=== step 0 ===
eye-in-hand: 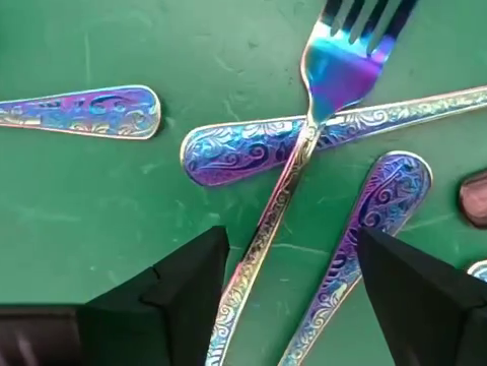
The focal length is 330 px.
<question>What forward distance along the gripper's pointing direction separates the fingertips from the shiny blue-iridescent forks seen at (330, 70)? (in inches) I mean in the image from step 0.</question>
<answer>0.5</answer>
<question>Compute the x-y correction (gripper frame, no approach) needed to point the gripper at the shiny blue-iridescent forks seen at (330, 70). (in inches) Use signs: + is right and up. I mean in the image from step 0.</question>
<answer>(+0.4, +2.1)</answer>
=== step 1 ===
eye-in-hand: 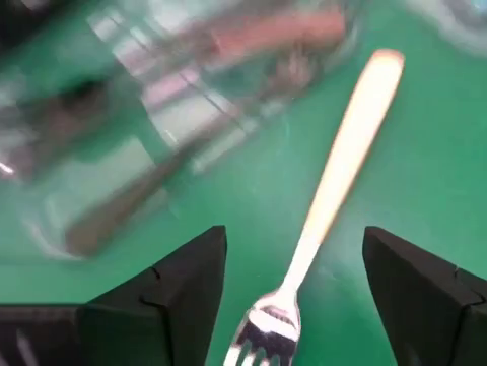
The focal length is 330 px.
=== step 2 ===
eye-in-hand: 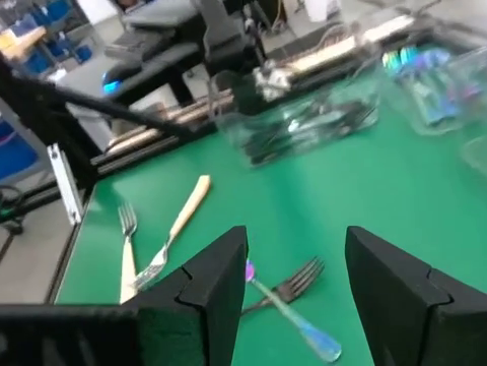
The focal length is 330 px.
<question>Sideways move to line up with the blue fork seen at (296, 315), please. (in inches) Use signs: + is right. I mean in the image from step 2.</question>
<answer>+0.9</answer>
